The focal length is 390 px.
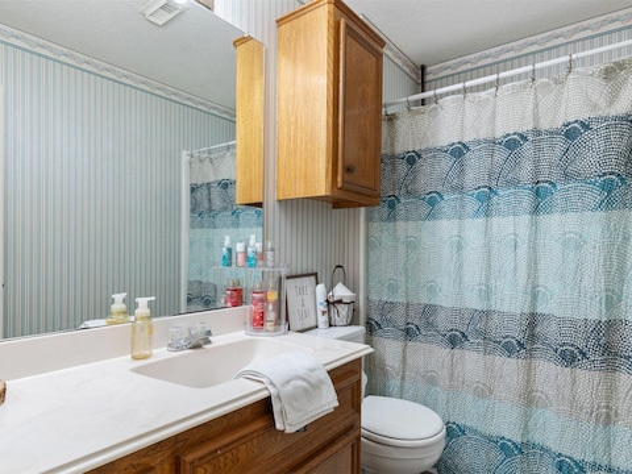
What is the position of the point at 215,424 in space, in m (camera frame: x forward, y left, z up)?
(0.85, 0.22, -0.40)

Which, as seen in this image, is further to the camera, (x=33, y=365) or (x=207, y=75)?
(x=207, y=75)

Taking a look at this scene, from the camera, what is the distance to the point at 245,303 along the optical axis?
1607mm

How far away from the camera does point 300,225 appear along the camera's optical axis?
1.87 metres

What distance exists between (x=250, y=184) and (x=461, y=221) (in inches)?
39.5

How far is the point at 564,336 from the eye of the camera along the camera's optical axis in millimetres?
1615

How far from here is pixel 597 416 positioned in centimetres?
155

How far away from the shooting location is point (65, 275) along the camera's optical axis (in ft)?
3.49

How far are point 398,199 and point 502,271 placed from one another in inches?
23.9

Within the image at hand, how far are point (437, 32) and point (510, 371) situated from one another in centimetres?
193

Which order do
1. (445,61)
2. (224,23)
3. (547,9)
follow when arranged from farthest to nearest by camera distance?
(445,61)
(547,9)
(224,23)

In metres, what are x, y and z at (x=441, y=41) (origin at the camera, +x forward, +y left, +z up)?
(2.46, -0.79, 1.22)

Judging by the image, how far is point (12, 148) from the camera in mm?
967

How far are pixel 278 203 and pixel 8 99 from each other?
3.26ft

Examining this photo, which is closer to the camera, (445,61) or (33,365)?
(33,365)

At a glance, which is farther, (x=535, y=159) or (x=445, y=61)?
(x=445, y=61)

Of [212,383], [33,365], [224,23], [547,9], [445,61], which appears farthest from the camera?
[445,61]

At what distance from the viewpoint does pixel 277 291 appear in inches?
63.1

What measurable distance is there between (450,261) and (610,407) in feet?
2.70

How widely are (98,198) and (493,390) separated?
69.4 inches

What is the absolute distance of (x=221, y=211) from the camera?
1516mm

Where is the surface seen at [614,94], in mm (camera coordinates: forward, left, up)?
(1532, -1162, 557)

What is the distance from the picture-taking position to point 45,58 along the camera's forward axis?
1.03m
